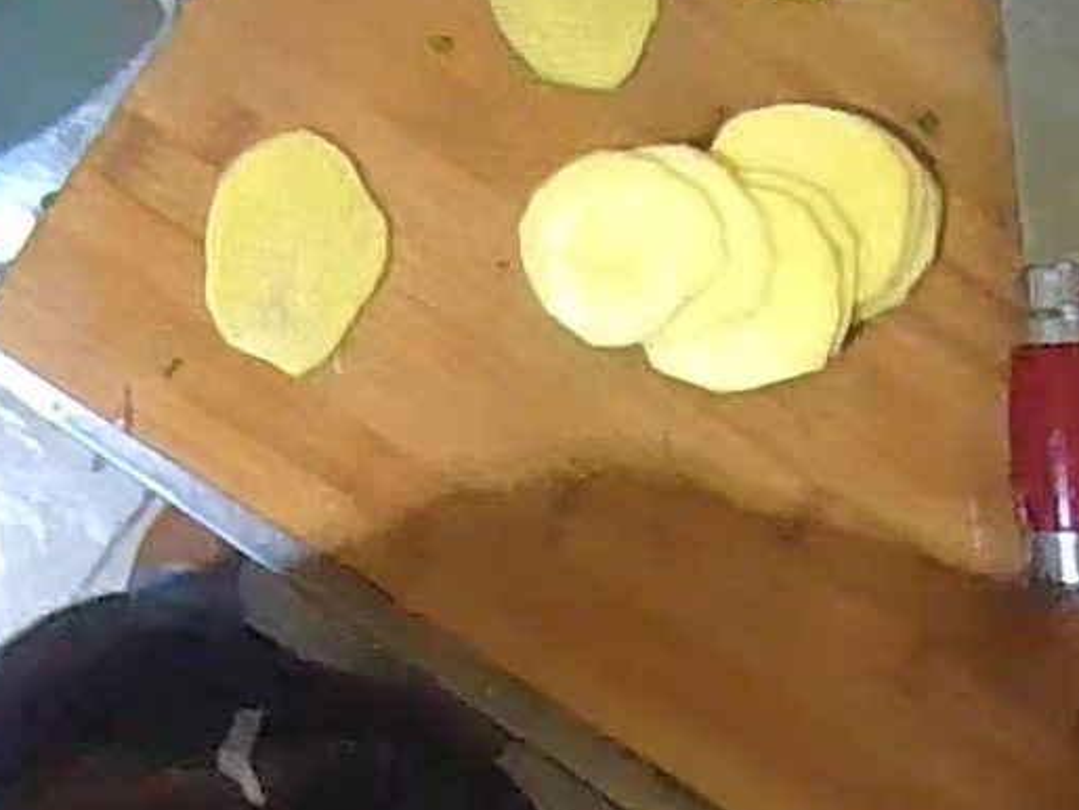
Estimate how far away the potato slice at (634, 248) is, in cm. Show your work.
Endpoints: (545, 312), (689, 180)
Physical size ≈ 6.4 cm
Apparent size = √((689 - 545)² + (312 - 180)²) = 195 px
Focal length ≈ 1380 px
Distance from the camera = focal length · physical size / apparent size = 1380 · 6.4 / 195 = 45.3 cm
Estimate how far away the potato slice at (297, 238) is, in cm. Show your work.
Endpoints: (297, 129), (297, 377)
Physical size ≈ 8.1 cm
Apparent size = 377 - 129 = 248 px
Distance from the camera = focal length · physical size / apparent size = 1380 · 8.1 / 248 = 45.1 cm
